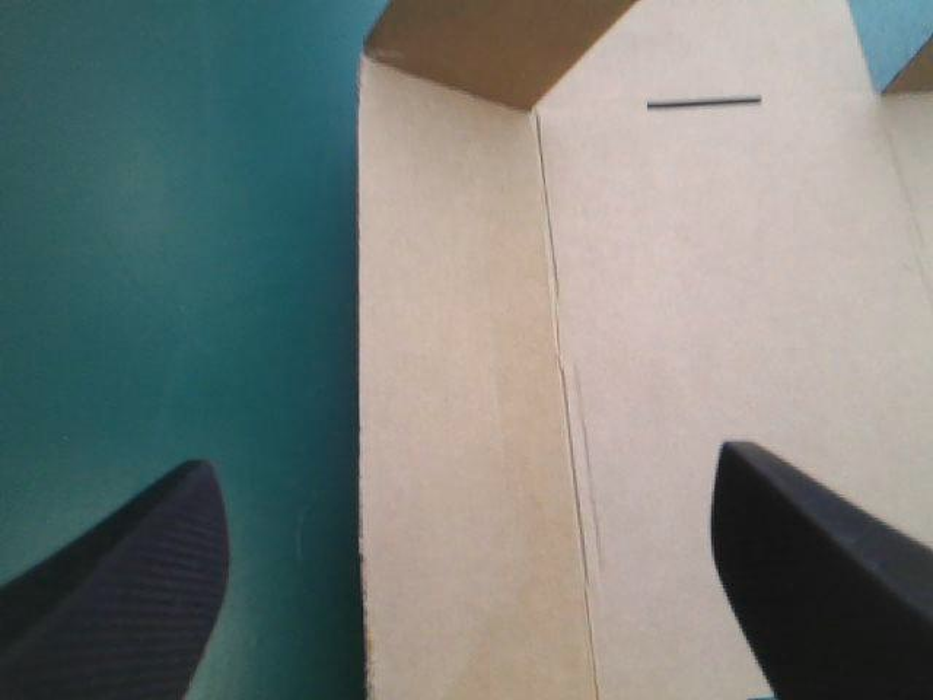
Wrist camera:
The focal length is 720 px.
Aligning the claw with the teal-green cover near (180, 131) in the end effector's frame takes 5.6 in left and 1.1 in up.
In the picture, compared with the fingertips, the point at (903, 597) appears lower.
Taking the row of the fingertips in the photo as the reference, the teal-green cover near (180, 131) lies above it.
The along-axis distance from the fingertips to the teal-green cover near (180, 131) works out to 10.9 in.
